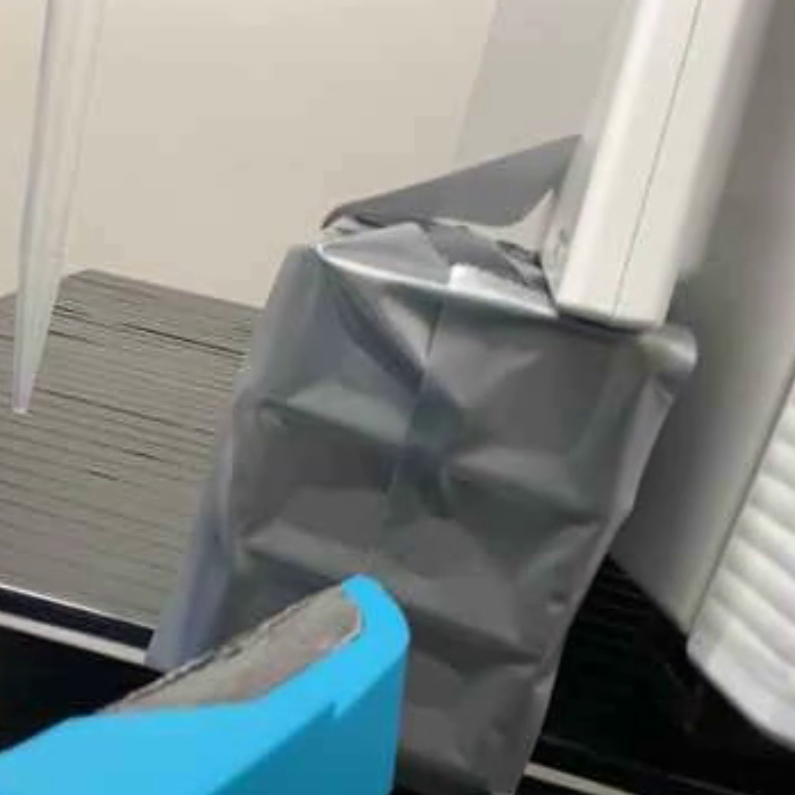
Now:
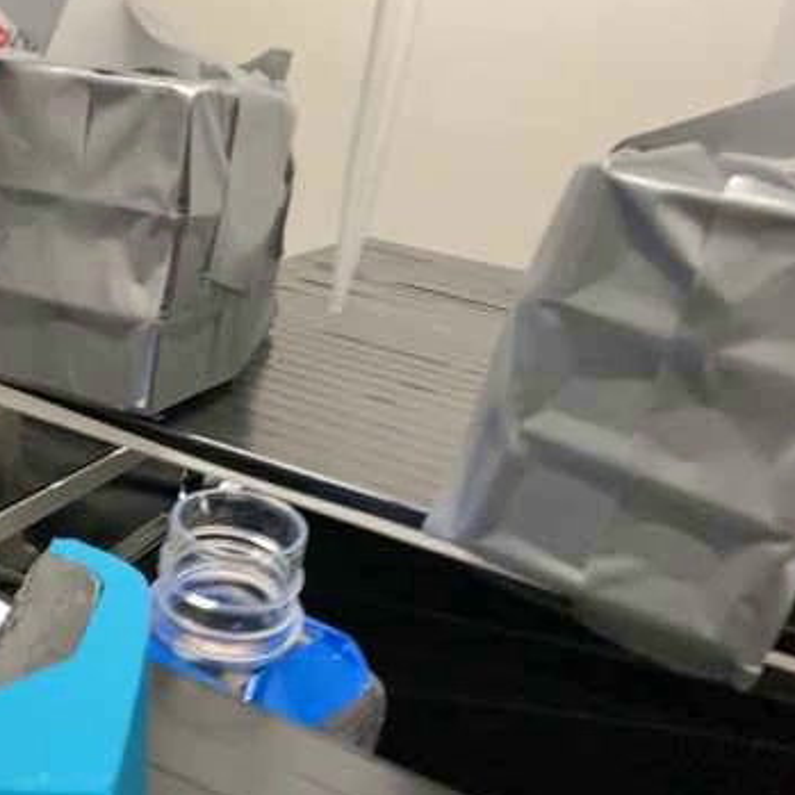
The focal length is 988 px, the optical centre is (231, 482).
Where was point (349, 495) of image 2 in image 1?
[62, 612]
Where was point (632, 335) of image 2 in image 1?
[360, 442]
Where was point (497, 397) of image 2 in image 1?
[219, 509]
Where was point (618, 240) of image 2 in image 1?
[339, 335]
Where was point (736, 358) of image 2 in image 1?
[472, 467]
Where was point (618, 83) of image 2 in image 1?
[332, 120]
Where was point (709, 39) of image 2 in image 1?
[414, 82]
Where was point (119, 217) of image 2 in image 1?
out of view
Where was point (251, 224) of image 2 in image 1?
out of view
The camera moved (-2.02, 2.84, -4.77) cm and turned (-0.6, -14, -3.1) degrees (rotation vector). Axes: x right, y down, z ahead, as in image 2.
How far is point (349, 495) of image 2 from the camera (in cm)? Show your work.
In image 1: (62, 612)
Lens distortion: small
Corrected for the turn = (62, 612) rotated by (0.6, 14, 3.1) degrees = (299, 597)
Disparity in y = 597 − 495 = 102 px
Pixels from centre = 597 − 482 = 115 px
Depth = (focal length × move down − pixels from centre × move ahead) / disparity = (988 × 2.84 − 115 × (-4.77)) / 102 = (2805.92 − (-548.55)) / 102 = 3354.47 / 102 = 32.9 cm
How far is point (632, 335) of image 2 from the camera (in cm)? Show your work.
In image 1: (360, 442)
Lens distortion: small
Corrected for the turn = (360, 442) rotated by (0.6, 14, 3.1) degrees = (621, 443)
Disparity in y = 443 − 335 = 108 px
Pixels from centre = 443 − 482 = -39 px
Depth = (focal length × move down − pixels from centre × move ahead) / disparity = (988 × 2.84 − (-39) × (-4.77)) / 108 = (2805.92 − 186.03) / 108 = 2619.89 / 108 = 24.3 cm
